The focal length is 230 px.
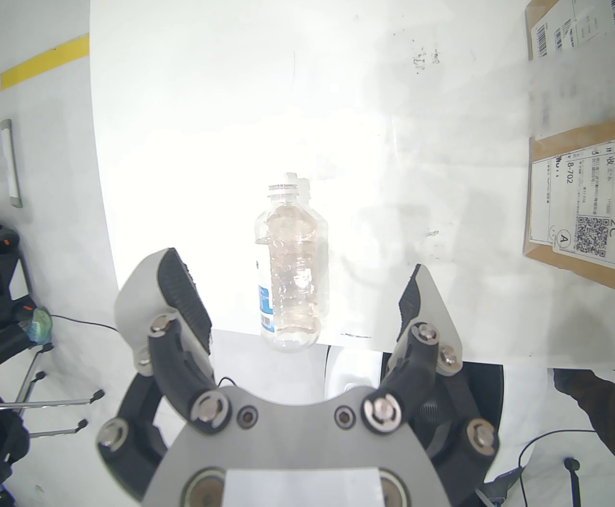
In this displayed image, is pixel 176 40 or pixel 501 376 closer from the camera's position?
pixel 176 40

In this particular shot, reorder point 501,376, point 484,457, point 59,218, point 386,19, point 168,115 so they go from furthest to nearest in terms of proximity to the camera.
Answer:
1. point 59,218
2. point 501,376
3. point 168,115
4. point 386,19
5. point 484,457

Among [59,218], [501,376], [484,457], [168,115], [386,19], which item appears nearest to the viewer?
[484,457]

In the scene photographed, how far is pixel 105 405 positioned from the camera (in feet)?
4.427

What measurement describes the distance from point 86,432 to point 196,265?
2285mm

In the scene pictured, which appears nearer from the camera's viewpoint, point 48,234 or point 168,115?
point 168,115

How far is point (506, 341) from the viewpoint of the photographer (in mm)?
253

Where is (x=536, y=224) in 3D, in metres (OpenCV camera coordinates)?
(0.216, -0.027, 0.209)

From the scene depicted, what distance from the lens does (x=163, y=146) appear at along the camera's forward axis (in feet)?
0.893

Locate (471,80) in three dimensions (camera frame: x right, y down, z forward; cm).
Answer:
(15.4, -16.2, 20.6)

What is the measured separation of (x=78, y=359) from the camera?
1300 millimetres

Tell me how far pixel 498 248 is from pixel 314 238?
0.623 ft

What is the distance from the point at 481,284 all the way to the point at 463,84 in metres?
0.200

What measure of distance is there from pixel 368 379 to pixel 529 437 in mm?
470

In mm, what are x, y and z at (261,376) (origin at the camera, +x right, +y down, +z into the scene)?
(-227, 603, 1105)

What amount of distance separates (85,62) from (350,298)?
1531 mm

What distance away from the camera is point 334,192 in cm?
25.1

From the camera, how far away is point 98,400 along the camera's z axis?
1.353 metres

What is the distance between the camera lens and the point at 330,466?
47mm

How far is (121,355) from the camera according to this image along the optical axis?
121.6 centimetres

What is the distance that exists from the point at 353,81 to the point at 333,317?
0.844 feet

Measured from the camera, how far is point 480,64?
0.201 m
